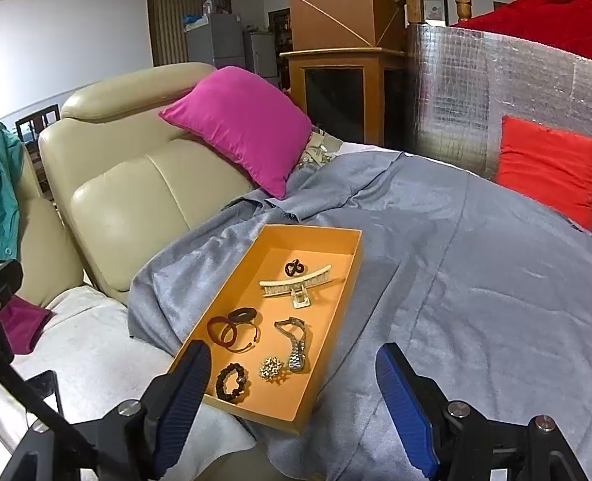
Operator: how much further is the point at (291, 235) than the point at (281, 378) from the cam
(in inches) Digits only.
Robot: 8.3
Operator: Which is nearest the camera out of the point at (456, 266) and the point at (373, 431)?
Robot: point at (373, 431)
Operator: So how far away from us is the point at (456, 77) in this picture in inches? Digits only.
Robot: 38.5
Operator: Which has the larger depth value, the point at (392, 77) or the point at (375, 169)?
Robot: point at (392, 77)
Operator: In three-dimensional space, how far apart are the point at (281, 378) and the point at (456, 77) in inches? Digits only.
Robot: 46.6
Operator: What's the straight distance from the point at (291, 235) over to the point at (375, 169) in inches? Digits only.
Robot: 15.9
